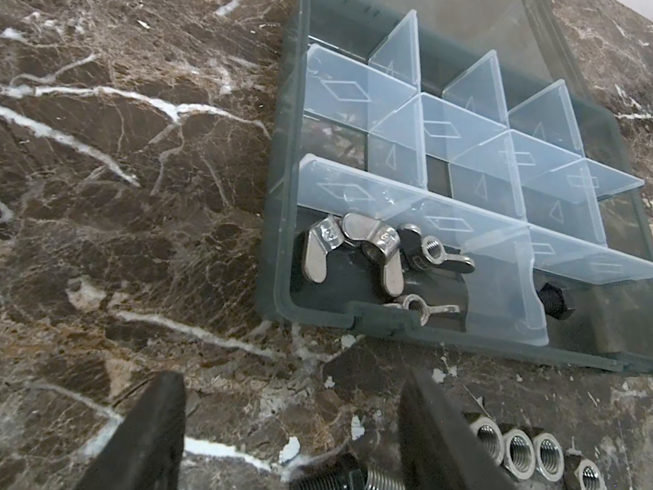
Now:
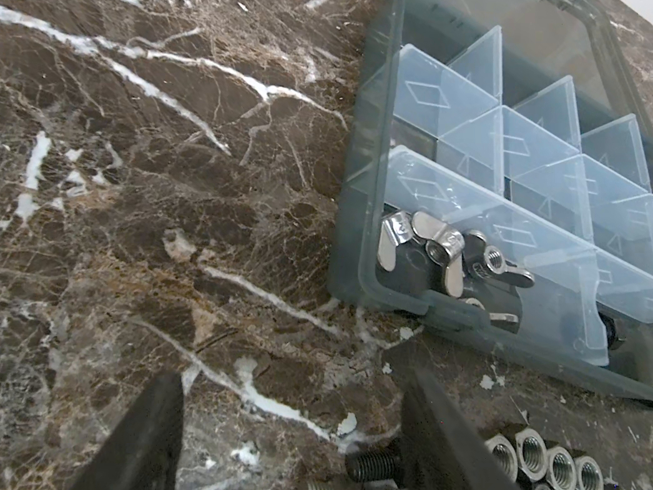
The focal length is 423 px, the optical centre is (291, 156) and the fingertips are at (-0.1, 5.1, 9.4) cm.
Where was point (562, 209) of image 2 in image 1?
[502, 183]
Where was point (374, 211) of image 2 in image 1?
[288, 228]
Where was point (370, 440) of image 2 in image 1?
[316, 462]
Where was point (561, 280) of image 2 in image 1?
[507, 257]
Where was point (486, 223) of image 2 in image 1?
[419, 215]
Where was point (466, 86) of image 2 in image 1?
[382, 78]
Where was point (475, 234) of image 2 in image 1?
[409, 227]
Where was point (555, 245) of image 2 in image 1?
[491, 227]
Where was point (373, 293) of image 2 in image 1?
[292, 314]
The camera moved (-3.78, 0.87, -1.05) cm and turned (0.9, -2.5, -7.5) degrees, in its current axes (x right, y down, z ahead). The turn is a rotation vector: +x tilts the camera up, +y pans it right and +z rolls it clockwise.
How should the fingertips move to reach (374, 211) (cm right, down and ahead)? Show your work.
Match in image 1: (288, 228)
Lens distortion: small
With the camera's turn undone = (288, 228) rotated by (-0.9, 2.5, 7.5) degrees = (297, 235)
Shift in x = 297 − 374 = -77 px
Pixels from centre = 297 − 291 = 6 px
Depth = (focal length × move right − pixels from centre × move ahead) / shift = (423 × (-3.78) − 6 × (-1.05)) / (-77) = (-1598.94 − (-6.3)) / (-77) = -1592.64 / (-77) = 20.7 cm
Right of the camera ≈ 4.1 cm
Down from the camera ≈ 2.5 cm
From the fingertips = (right, down, depth) − fingertips = (4.1, 2.5, 20.7) − (-0.1, 5.1, 9.4) = (4.2, -2.6, 11.3) cm
If I closed now, would that point be between the fingertips? no
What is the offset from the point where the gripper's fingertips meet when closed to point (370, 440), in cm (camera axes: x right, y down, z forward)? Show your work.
Match in image 1: (316, 462)
Lens distortion: small
With the camera's turn undone = (316, 462) rotated by (-0.9, 2.5, 7.5) degrees = (294, 475)
Shift in x = 294 − 370 = -76 px
Pixels from centre = 294 − 291 = 3 px
Depth = (focal length × move right − pixels from centre × move ahead) / shift = (423 × (-3.78) − 3 × (-1.05)) / (-76) = (-1598.94 − (-3.15)) / (-76) = -1595.79 / (-76) = 21.0 cm
Right of the camera ≈ 4.0 cm
Down from the camera ≈ 13.2 cm
From the fingertips = (right, down, depth) − fingertips = (4.0, 13.2, 21.0) − (-0.1, 5.1, 9.4) = (4.1, 8.1, 11.6) cm
If I closed now, would that point be between the fingertips? no
